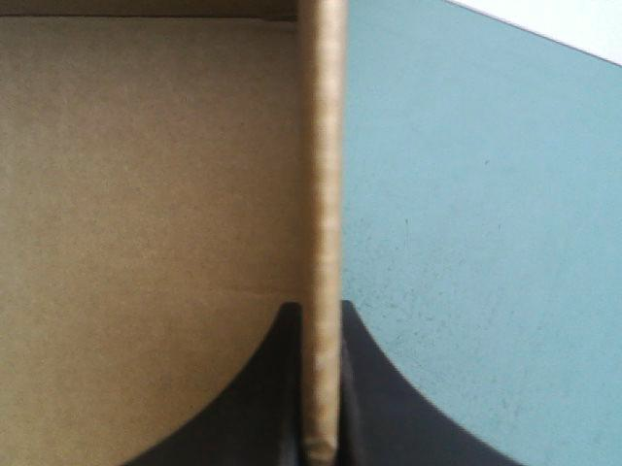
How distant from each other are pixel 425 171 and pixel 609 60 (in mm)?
209

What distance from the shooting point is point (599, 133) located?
0.426 meters

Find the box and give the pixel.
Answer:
[320,195]

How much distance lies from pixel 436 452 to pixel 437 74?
414mm

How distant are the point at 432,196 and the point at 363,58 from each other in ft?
0.459

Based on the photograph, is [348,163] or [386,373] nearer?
[386,373]

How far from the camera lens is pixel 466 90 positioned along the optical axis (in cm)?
43.0

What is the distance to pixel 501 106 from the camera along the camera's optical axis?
428mm

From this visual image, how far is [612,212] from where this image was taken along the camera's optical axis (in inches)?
15.99

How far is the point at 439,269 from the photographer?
387 millimetres

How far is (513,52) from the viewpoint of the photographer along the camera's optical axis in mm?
443

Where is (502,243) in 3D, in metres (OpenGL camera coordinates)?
(0.157, -0.027, -0.395)

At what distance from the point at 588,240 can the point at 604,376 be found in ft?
0.349

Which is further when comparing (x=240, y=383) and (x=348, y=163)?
(x=348, y=163)

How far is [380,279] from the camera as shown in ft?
1.256

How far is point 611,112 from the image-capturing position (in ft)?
1.418

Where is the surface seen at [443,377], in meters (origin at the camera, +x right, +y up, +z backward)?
(0.101, -0.126, -0.365)

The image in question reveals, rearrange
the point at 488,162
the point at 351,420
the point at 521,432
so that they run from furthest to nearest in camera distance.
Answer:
the point at 488,162, the point at 521,432, the point at 351,420
